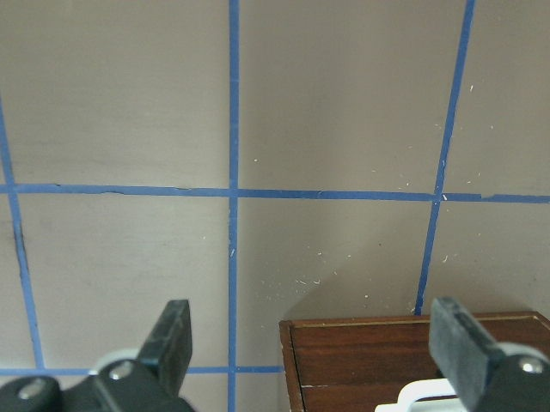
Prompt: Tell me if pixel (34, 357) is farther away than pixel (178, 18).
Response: yes

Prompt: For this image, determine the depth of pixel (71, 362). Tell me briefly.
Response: It's 503 mm away.

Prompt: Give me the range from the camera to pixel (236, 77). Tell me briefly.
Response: I'd say 419 mm.

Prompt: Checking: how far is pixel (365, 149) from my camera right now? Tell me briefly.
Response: I'd say 452 mm.

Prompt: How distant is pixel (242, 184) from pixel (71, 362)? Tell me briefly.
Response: My estimate is 316 mm.

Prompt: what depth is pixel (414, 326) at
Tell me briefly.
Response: It's 496 mm away.

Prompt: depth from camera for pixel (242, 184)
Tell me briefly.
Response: 454 mm.

